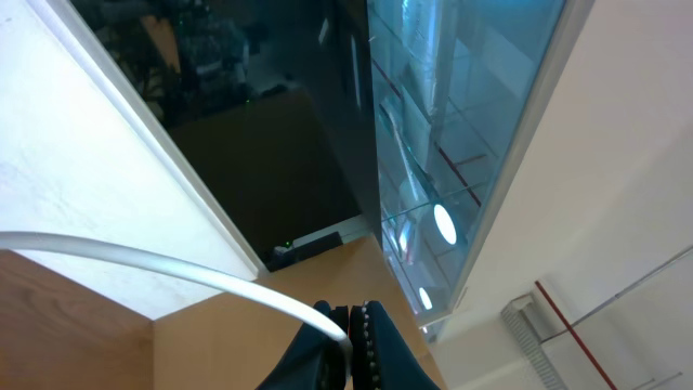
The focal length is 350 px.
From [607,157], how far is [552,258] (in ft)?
4.145

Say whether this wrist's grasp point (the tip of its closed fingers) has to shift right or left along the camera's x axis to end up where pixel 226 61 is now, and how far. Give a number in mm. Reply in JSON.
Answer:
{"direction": "left", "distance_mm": 215}

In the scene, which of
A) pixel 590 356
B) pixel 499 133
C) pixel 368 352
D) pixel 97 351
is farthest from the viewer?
pixel 590 356

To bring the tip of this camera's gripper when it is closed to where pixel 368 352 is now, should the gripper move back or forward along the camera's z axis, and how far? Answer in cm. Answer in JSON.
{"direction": "back", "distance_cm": 2.1}

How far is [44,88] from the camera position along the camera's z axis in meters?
0.499

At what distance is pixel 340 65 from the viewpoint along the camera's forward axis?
0.707 meters

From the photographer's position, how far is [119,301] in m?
0.970

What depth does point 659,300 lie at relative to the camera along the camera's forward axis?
2.063 m

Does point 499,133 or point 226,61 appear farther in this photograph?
point 499,133

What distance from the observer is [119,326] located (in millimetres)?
942

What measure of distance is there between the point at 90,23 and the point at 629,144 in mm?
1737

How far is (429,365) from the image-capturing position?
957mm

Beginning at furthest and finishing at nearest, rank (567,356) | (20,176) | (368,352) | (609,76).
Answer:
(567,356), (609,76), (20,176), (368,352)

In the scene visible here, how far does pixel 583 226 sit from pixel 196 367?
2162 mm

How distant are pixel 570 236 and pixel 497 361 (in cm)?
180.2

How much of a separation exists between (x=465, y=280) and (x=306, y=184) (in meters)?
1.530

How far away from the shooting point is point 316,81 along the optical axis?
71.9cm

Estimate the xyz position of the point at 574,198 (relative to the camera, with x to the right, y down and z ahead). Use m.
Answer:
(1.067, 0.016, 1.652)

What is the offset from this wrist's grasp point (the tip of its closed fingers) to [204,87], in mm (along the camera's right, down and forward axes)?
(-264, -231, 544)

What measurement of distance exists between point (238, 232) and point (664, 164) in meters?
1.881

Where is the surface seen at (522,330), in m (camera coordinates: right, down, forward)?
(1.657, 1.296, 3.338)

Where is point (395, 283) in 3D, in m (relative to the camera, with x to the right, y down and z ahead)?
(0.145, 0.273, 1.094)

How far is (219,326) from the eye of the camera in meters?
1.076

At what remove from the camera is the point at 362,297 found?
1.077 metres

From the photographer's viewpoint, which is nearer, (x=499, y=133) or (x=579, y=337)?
(x=499, y=133)

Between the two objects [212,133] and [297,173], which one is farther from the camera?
[297,173]

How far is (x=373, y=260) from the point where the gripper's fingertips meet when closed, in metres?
1.067
